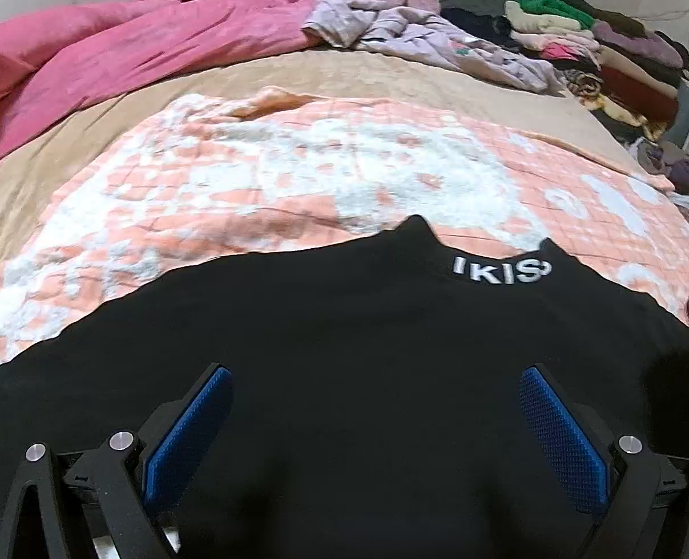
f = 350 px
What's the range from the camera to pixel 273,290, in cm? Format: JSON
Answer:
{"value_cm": 21.5}
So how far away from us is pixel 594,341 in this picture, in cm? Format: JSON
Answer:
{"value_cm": 21.5}
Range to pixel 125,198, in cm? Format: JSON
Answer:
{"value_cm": 29.1}
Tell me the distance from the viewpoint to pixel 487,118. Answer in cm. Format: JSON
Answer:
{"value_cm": 52.6}
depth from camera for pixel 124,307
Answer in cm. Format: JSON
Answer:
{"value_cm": 19.2}
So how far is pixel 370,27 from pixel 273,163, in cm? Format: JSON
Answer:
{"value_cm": 66.8}
